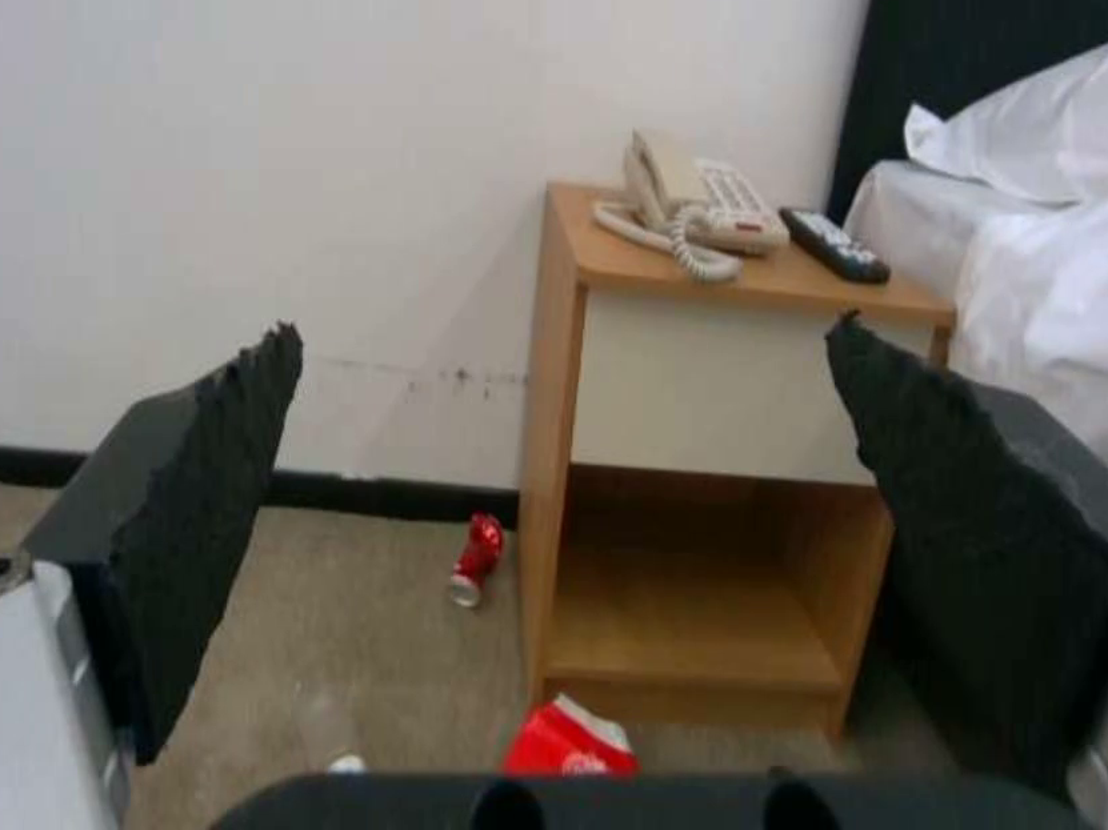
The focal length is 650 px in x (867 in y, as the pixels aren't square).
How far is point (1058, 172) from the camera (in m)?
0.745
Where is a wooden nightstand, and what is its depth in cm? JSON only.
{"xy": [708, 528], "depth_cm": 103.2}
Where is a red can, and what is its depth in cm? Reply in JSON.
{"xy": [482, 554], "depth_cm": 100.0}
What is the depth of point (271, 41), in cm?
87.6
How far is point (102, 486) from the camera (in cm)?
7.8
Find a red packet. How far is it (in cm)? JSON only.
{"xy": [562, 738], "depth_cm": 76.5}
